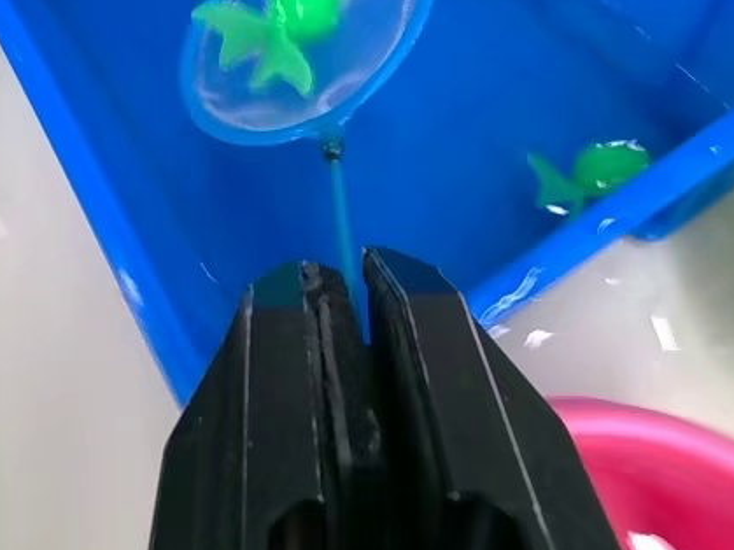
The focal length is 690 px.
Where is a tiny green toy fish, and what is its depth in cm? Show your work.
Location: (300, 14)
Opposite edges: (219, 62), (338, 20)
Span in pixels = √((338 − 219)² + (62 − 20)²) = 126 px
Actual span ≈ 3.7 cm
Depth = focal length × actual span / span in pixels = 690 × 3.7 / 126 = 20.3 cm
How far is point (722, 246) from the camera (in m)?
0.23
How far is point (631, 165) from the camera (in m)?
0.22
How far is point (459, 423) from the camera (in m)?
0.06
